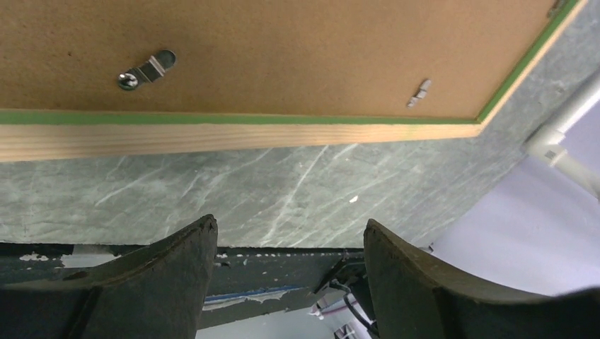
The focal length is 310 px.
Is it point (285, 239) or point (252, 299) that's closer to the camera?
The nearer one is point (285, 239).

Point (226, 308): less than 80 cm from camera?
Yes

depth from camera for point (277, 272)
Looks like 32.0 cm.

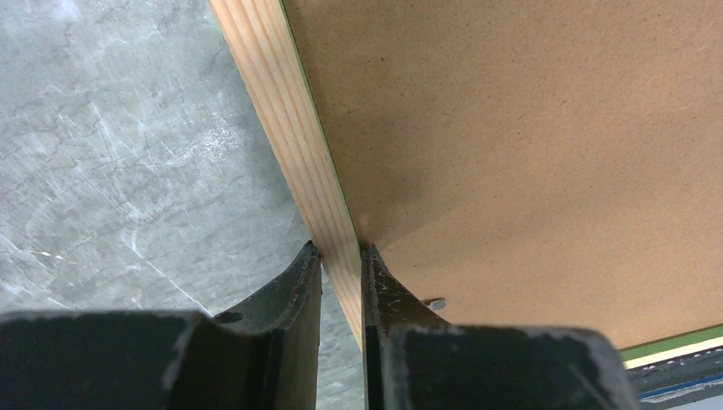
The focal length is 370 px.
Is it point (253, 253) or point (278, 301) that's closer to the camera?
The nearer one is point (278, 301).

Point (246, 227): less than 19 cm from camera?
Yes

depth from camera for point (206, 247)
Looks like 15.1 cm.

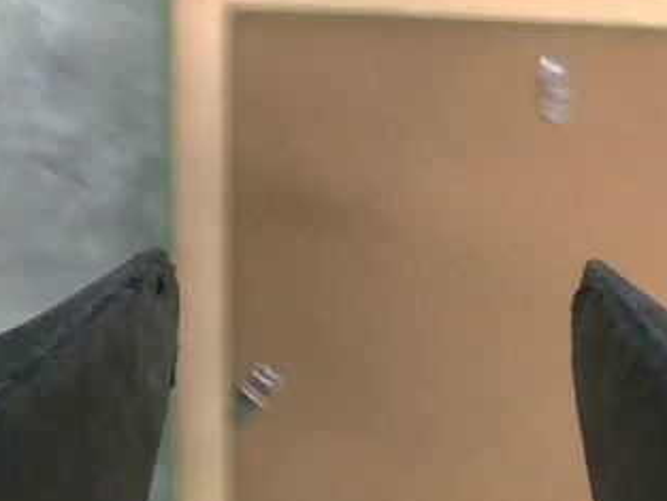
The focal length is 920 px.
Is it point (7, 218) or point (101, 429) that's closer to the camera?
The nearer one is point (101, 429).

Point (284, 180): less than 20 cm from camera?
No

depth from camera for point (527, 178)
Looks like 31.3 cm.

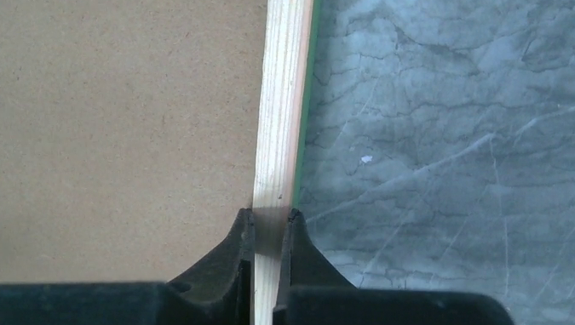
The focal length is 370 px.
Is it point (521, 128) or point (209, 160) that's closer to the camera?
The nearer one is point (521, 128).

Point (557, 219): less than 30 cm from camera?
Yes

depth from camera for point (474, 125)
Looks like 13.6 cm.

